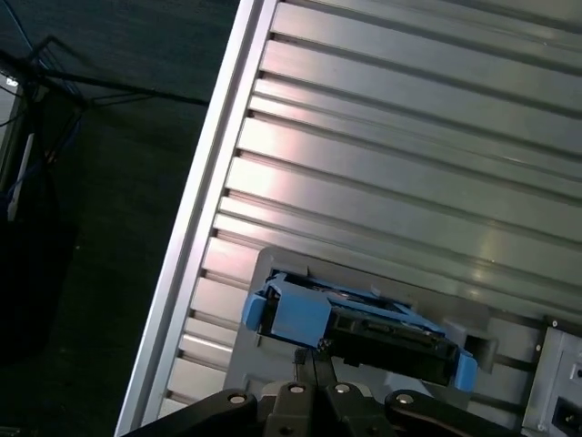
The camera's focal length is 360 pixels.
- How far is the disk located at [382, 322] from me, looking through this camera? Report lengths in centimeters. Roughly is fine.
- 19 centimetres
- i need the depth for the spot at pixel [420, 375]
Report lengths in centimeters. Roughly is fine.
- 18 centimetres
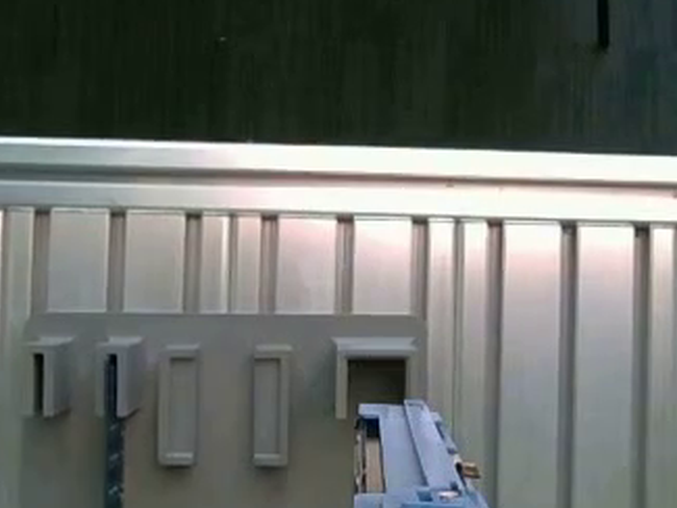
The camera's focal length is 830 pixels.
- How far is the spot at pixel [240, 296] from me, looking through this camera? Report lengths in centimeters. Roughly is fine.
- 43 centimetres
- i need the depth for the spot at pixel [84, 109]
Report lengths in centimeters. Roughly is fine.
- 125 centimetres
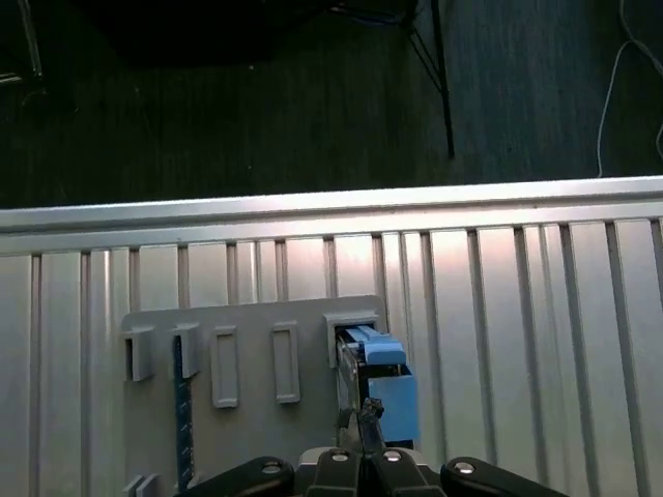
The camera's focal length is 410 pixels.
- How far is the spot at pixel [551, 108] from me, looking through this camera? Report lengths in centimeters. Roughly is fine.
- 123 centimetres
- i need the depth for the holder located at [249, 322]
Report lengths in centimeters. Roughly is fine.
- 32 centimetres
